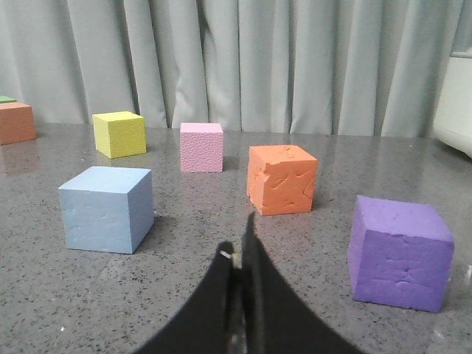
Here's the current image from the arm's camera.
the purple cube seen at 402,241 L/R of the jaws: Right
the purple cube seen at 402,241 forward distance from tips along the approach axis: 11.8 centimeters
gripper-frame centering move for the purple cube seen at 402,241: Right 11.0 centimeters, down 6.2 centimeters
